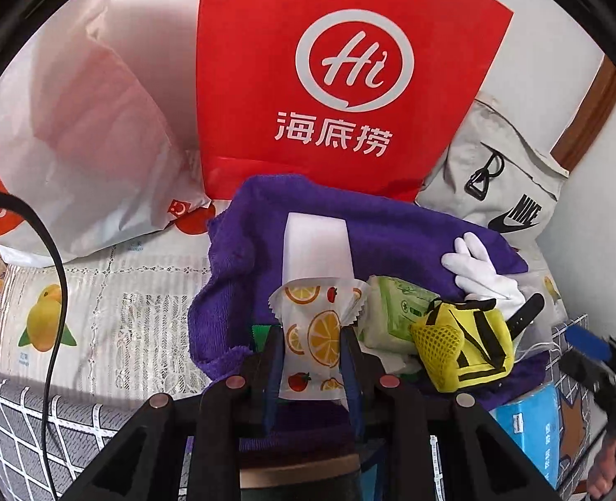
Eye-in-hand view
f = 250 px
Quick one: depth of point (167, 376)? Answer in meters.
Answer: 0.143 meters
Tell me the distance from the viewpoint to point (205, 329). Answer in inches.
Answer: 5.3 inches
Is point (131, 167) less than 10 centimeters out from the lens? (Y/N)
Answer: N
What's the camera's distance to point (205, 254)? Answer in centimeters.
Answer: 20.6 centimeters
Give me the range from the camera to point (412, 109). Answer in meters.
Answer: 0.170 meters
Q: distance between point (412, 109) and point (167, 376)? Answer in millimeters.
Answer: 275 millimeters
